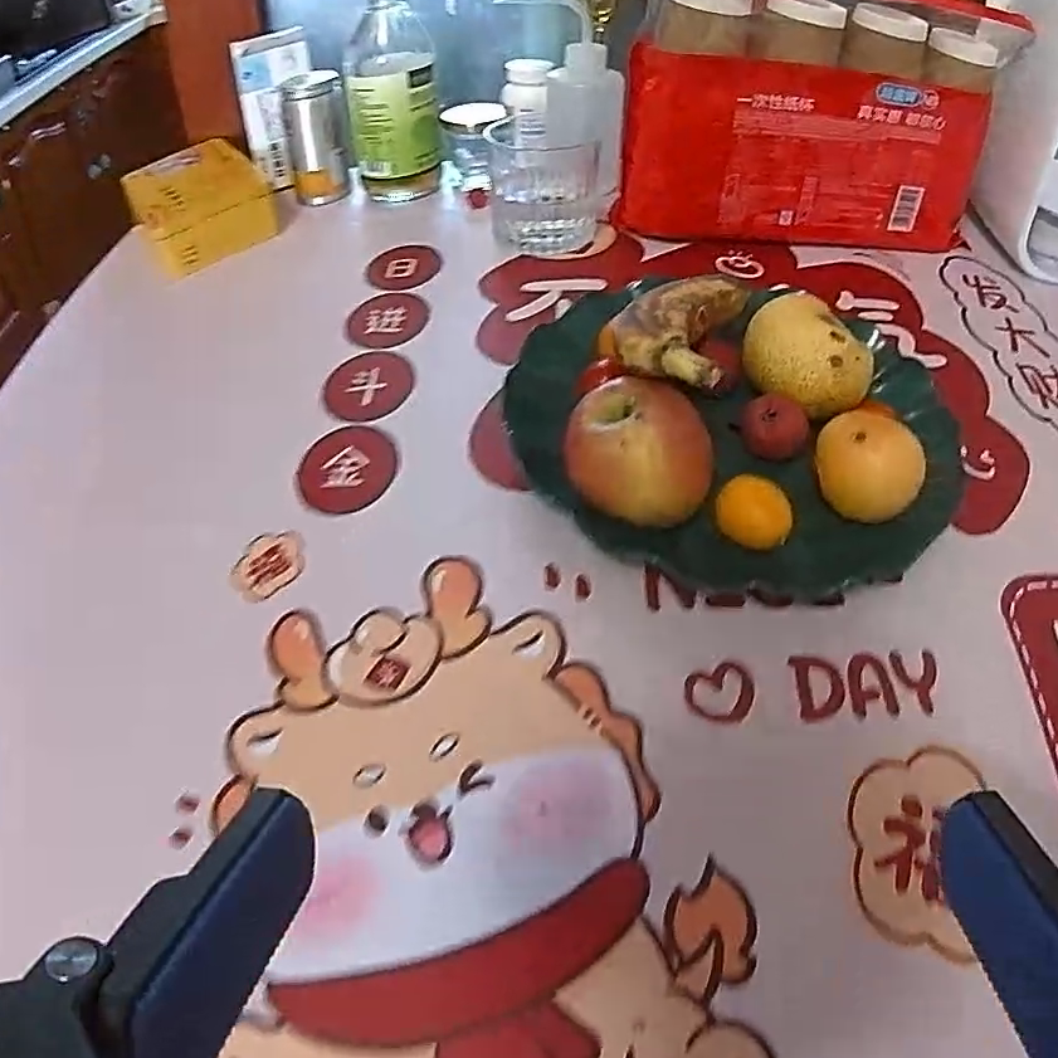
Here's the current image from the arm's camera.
Operator: Teleop here, how wide is the apple seen at (638, 448) so I can set the jaws?
1: 3.9 cm 2: 2.3 cm 3: 6.5 cm 4: 10.9 cm
Robot: 3: 6.5 cm
Operator: Please determine how far apart the apple seen at (638, 448) and the banana seen at (659, 328) are.
1: 2.8 cm 2: 5.8 cm
Robot: 2: 5.8 cm
Operator: What depth does the camera see the banana seen at (659, 328) at?
1: 13.1 cm 2: 20.7 cm 3: 32.6 cm
Robot: 3: 32.6 cm
Operator: The small orange seen at (750, 510) and the green plate seen at (827, 555): distance?
1: 8.2 cm 2: 4.4 cm 3: 28.7 cm 4: 15.3 cm
Robot: 2: 4.4 cm
